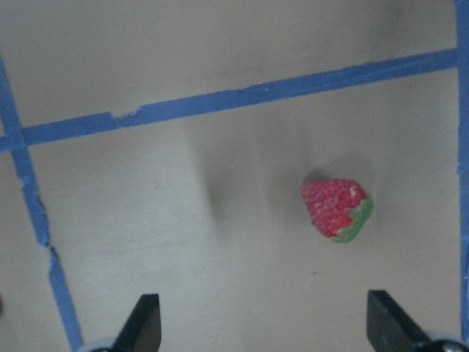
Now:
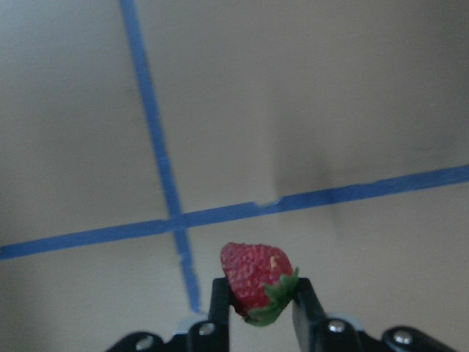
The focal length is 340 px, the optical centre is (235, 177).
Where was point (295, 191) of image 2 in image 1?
[156, 99]
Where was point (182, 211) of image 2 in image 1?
[21, 125]
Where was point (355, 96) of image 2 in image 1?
out of view
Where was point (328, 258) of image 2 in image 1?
[197, 178]
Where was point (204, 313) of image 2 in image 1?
[58, 247]
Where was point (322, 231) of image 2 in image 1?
[190, 146]
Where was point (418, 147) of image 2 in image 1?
[294, 47]
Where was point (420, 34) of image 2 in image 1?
out of view
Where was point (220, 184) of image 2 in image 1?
[64, 90]
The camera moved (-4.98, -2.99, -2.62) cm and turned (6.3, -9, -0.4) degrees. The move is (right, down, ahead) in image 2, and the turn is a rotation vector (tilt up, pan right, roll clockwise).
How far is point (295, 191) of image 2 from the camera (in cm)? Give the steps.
In image 1: (156, 99)
Lens distortion: small
Without the rotation = (156, 99) rotated by (-6.3, 9, 0.4) degrees = (212, 139)
Parallax in x = 212 - 295 = -83 px
Pixels from centre = 212 - 235 = -23 px
Depth = (focal length × move right - pixels from centre × move ahead) / parallax = (340 × (-4.98) - (-23) × (-2.62)) / (-83) = (-1693.2 - 60.26) / (-83) = -1753.46 / (-83) = 21.1 cm
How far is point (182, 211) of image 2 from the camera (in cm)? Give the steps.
In image 1: (21, 125)
Lens distortion: small
Without the rotation = (21, 125) rotated by (-6.3, 9, 0.4) degrees = (91, 164)
Parallax in x = 91 - 182 = -91 px
Pixels from centre = 91 - 235 = -144 px
Depth = (focal length × move right - pixels from centre × move ahead) / parallax = (340 × (-4.98) - (-144) × (-2.62)) / (-91) = (-1693.2 - 377.28) / (-91) = -2070.48 / (-91) = 22.8 cm
